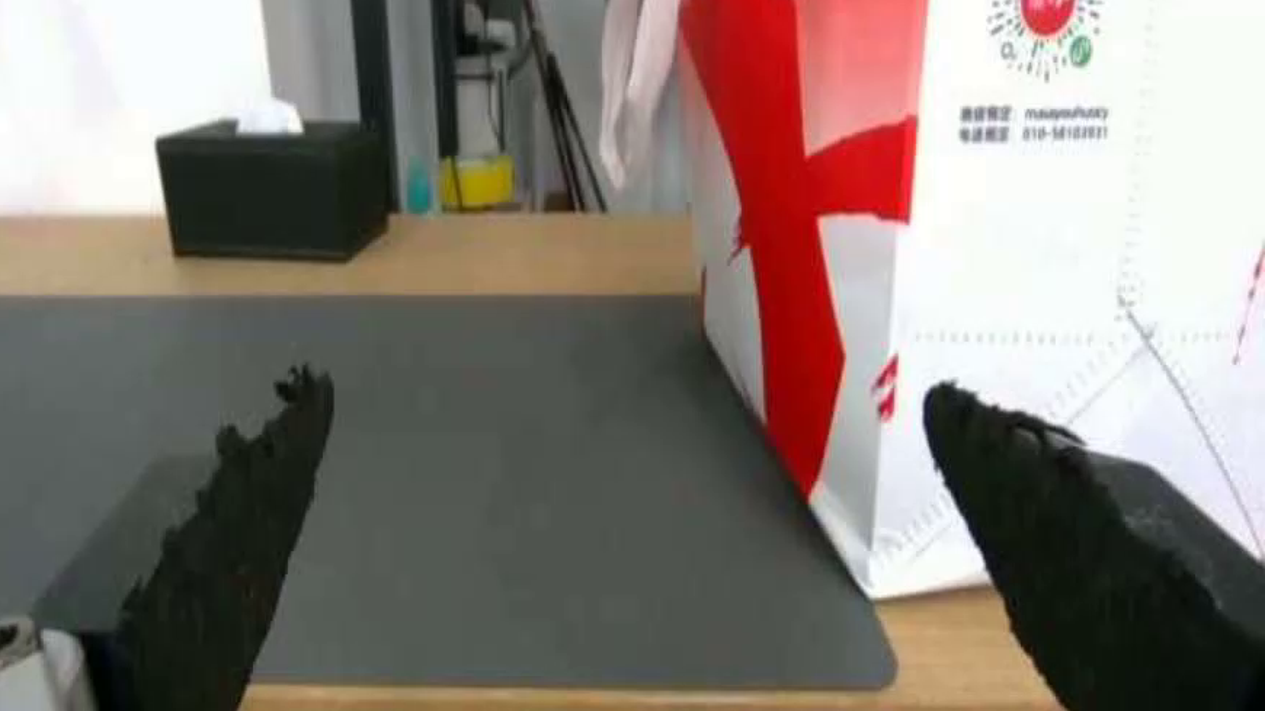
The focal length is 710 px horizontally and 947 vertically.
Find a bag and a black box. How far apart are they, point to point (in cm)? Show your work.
Bag: pixel (976, 92), depth ≈ 27.0 cm
Black box: pixel (245, 194), depth ≈ 72.7 cm
Difference across the image ≈ 50.1 cm
Depth difference = 72.7 - 27.0 = 45.7 cm
Total distance = sqrt(difference across the image^2 + depth difference^2) = sqrt(50.1^2 + 45.7^2) = 67.8 cm
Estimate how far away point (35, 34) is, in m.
0.86
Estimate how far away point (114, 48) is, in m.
0.86
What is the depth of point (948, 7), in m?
0.26
